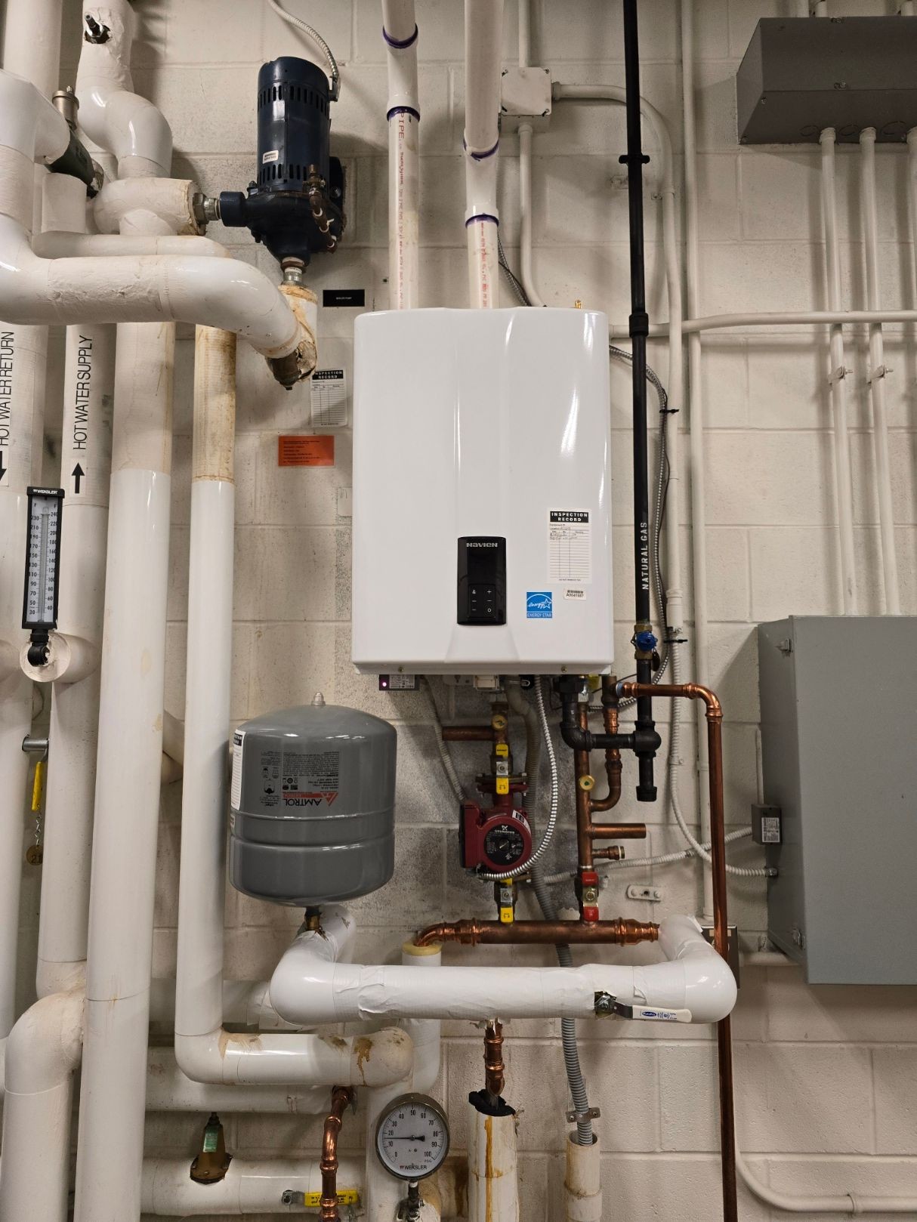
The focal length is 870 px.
(1) Say the depth of the black motor at (291, 168). Measure in m. Number only.
Solution: 1.65
(2) Using depth, how far is the black motor at (291, 168) from the copper pipe at (539, 931) (m)? Number only.
Solution: 1.51
(3) Depth to pixel (259, 297), please. Measure in m. Number only.
Solution: 1.46
(4) What's the as-the-crow-flies distance from pixel (259, 297) to pixel (106, 856) (m)? Number only.
Solution: 1.00
(5) Determine whether pixel (106, 856) is located at a distance greater than 3 m from the camera.
Solution: No
(6) Give me the range from the camera to the copper pipe at (539, 931). Measure in m. Number only.
Solution: 1.61
(7) What's the z-distance of pixel (202, 943) from the camera (m)? Number only.
Solution: 1.54
(8) How far from pixel (202, 943) is pixel (695, 356) (m)? Number only.
Solution: 1.48
